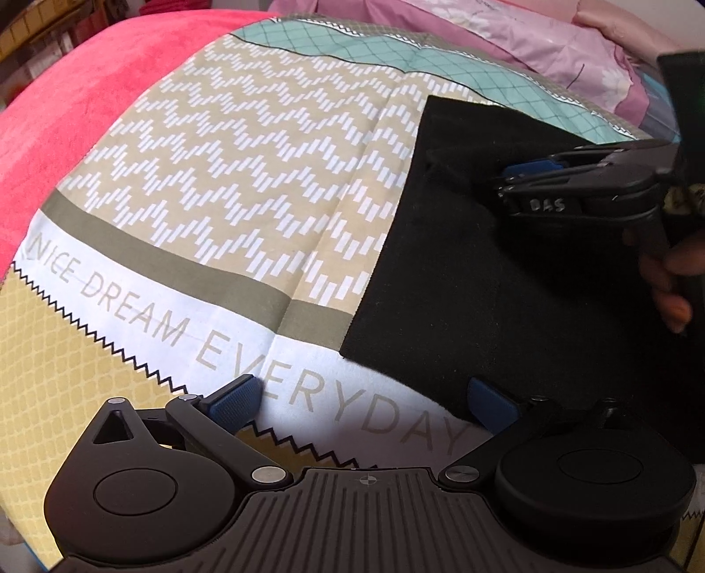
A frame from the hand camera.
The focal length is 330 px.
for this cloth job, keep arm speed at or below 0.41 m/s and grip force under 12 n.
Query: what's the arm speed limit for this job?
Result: 0.41 m/s
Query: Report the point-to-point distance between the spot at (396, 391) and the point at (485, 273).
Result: Approx. 3.5 inches
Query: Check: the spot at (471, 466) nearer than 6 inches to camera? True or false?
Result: True
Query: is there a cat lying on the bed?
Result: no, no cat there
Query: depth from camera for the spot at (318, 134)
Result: Approx. 9.6 inches
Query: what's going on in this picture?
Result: a black cloth is lying on a patterned sheet with lettering on it, while a hand holds a dark gripper over the cloth and another gripper shows at the bottom.
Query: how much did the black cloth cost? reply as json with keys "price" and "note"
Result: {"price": null, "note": "can't tell the price from a photo"}
